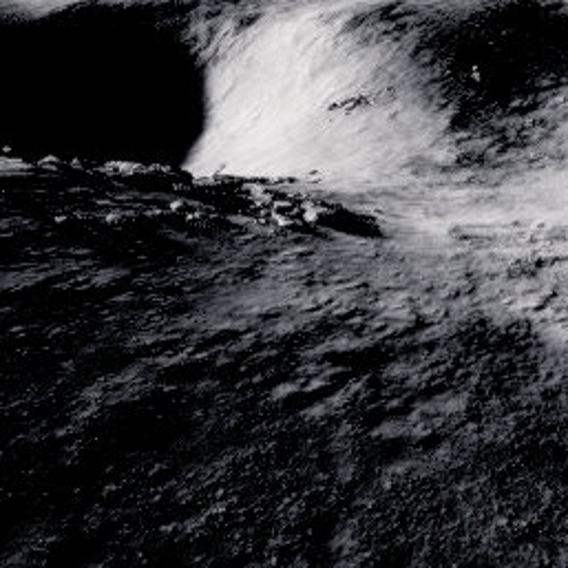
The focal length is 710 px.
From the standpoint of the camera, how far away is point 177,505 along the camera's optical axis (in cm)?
1067

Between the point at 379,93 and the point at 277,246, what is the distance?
48.1 m

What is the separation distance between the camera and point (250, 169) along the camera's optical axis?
62146mm

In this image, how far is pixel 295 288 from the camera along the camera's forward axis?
693 inches

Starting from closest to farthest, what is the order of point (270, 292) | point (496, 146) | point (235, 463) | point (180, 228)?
point (235, 463) → point (270, 292) → point (180, 228) → point (496, 146)

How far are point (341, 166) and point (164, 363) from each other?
3810 cm

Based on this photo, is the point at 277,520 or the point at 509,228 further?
the point at 509,228

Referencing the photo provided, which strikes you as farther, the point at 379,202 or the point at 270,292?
the point at 379,202

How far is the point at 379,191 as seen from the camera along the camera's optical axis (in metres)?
37.9

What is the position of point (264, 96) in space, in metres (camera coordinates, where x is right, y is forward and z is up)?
(-2.22, 76.11, 21.04)

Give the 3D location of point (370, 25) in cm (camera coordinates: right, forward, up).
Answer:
(963, 7487, 2893)

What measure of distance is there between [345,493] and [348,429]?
1.45m

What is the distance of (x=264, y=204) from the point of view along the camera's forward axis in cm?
2448

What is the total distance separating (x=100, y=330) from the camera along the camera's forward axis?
14.2 metres

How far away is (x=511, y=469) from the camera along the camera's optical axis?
12296mm

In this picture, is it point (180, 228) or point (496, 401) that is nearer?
point (496, 401)

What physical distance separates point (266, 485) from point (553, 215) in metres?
25.6

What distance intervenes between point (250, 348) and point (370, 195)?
73.5ft

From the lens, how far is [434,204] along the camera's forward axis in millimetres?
34491

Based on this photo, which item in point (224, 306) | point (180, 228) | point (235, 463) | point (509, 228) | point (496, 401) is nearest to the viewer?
point (235, 463)

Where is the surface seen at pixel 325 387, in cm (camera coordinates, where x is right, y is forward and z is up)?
(78, 1364, -180)

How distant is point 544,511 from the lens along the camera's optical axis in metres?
11.6

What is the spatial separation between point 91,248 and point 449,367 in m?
8.97
